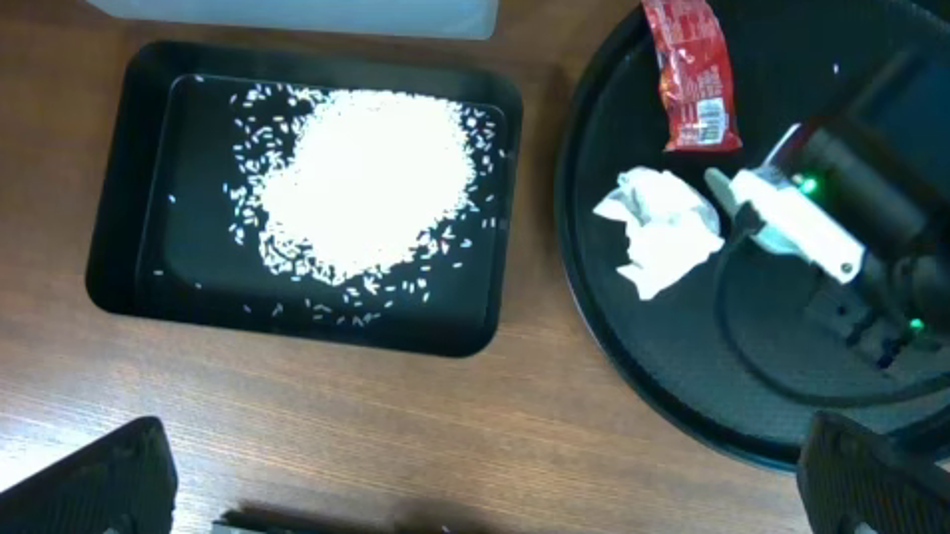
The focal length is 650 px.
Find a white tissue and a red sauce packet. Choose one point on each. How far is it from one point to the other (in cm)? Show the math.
White tissue: at (656, 202), depth ≈ 42.9 cm
Red sauce packet: at (696, 86), depth ≈ 43.2 cm
Gap in the image plane ≈ 8.2 cm
Depth gap = 43.2 − 42.9 = 0.3 cm
Total distance = √(gap in the image plane² + depth gap²) = √(8.2² + 0.3²) = 8.2 cm
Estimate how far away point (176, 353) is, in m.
0.445
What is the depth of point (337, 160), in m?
0.459
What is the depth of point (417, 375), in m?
0.438
